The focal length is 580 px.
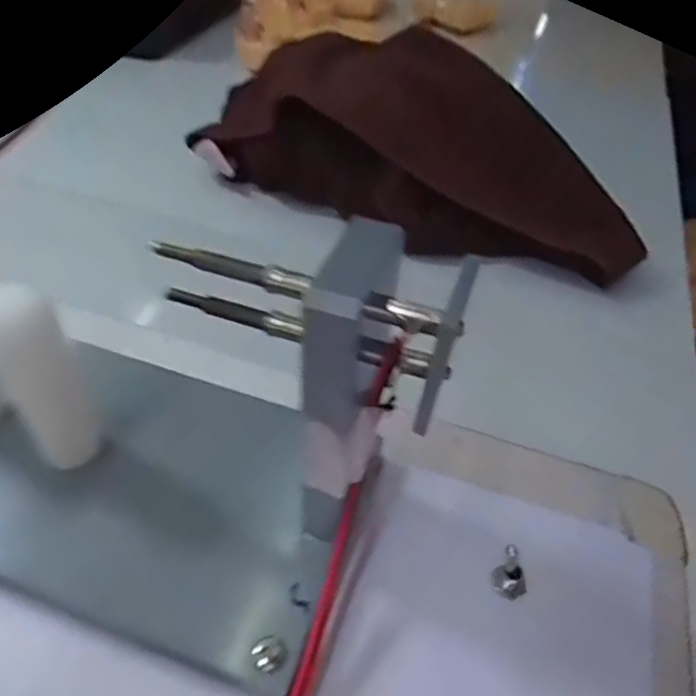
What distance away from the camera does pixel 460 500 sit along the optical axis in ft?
0.537

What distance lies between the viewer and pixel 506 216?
13.81 inches

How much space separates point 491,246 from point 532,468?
20.1 centimetres

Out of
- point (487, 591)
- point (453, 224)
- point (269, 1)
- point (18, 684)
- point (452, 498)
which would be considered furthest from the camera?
point (269, 1)

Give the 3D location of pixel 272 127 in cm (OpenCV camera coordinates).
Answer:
(-4.7, -13.8, 36.6)

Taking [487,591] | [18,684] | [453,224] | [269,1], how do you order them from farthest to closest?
1. [269,1]
2. [453,224]
3. [487,591]
4. [18,684]

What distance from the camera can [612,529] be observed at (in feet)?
0.518

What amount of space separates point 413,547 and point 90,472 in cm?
8.6

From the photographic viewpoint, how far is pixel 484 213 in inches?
13.59

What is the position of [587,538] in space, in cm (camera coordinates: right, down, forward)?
(6.4, 5.1, 15.7)

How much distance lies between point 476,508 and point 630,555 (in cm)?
4.1

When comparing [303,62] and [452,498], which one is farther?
[303,62]

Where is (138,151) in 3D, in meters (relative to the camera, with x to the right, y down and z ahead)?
(-0.158, -0.149, 0.441)

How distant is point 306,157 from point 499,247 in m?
0.130

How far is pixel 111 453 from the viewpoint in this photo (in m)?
0.153

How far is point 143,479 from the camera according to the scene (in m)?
0.150

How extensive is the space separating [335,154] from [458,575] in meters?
0.263

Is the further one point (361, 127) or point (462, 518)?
point (361, 127)

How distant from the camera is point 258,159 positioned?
0.388 meters

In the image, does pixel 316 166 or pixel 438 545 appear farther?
pixel 316 166

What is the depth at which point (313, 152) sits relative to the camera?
0.356 metres

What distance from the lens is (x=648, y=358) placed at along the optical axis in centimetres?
31.0
